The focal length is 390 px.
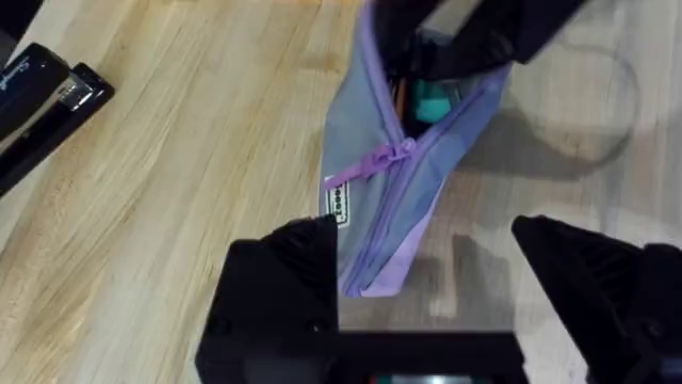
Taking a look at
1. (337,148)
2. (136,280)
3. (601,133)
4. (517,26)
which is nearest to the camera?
(517,26)

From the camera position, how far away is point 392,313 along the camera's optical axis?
302 millimetres

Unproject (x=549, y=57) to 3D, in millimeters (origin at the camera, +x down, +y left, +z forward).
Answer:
(-129, -196, 360)

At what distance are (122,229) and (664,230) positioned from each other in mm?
446

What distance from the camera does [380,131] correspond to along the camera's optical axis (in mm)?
243

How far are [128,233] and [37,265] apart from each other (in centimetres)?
7.6

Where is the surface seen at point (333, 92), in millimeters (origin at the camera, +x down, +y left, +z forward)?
(-94, 4, 354)

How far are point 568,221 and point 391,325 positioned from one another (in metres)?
0.169

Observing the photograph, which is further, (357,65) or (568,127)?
(568,127)

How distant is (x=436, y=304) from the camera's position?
0.993 feet

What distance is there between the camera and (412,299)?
30.4cm

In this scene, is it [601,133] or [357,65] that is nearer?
[357,65]

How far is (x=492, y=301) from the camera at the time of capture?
0.303m

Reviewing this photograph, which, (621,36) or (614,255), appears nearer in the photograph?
(614,255)

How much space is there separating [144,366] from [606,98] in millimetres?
448

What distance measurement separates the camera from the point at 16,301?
0.309 m

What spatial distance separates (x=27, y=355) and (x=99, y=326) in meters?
0.057

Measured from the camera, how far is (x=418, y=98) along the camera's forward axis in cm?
30.7

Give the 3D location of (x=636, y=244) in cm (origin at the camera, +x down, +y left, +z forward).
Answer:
(3.9, -24.1, 31.3)

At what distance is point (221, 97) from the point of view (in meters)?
0.355

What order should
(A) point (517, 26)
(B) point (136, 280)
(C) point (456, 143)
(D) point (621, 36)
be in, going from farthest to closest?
1. (D) point (621, 36)
2. (B) point (136, 280)
3. (C) point (456, 143)
4. (A) point (517, 26)

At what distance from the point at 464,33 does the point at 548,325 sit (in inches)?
8.83

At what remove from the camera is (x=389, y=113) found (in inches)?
9.51
